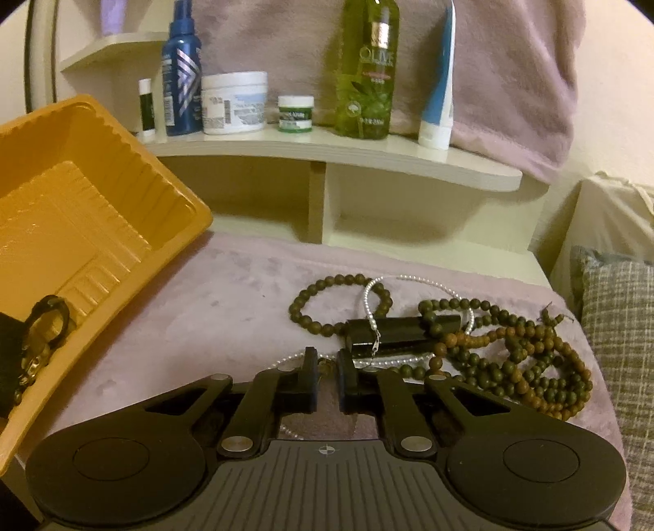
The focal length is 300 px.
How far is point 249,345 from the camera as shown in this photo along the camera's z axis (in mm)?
177

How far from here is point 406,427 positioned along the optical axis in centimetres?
6.1

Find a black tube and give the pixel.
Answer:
[401, 333]

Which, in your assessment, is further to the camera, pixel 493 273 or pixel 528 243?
pixel 528 243

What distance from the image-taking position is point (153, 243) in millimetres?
256

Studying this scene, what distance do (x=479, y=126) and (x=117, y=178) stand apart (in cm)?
34.1

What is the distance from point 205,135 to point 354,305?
0.200 meters

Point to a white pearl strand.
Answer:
[366, 300]

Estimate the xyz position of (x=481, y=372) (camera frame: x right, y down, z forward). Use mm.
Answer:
(91, 53, 155)

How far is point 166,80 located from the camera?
219 mm

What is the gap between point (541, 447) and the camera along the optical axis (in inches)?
1.78

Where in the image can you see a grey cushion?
(617, 335)

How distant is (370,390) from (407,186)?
253mm

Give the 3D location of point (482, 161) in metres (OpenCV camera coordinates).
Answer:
(0.131, -0.100, 0.214)

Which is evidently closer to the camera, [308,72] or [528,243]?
[308,72]

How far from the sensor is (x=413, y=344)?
0.168 metres

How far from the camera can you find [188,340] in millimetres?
176

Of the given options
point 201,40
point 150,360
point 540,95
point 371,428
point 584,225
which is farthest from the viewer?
point 584,225

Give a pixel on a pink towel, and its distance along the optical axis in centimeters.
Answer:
(229, 294), 21.1 centimeters

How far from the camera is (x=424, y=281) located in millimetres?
232

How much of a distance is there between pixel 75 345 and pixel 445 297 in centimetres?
25.3
